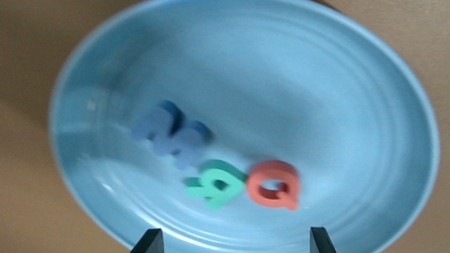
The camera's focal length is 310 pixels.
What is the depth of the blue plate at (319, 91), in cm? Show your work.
Real size ≈ 18.3 cm
Edges: (50, 116), (439, 156)
Size in the image = √((439 - 50)² + (156 - 116)²) = 391 px
Depth = focal length · real size / size in the image = 310 · 18.3 / 391 = 14.5 cm
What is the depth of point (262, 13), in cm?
12.7
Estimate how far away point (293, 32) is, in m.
0.134
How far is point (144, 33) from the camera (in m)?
0.134
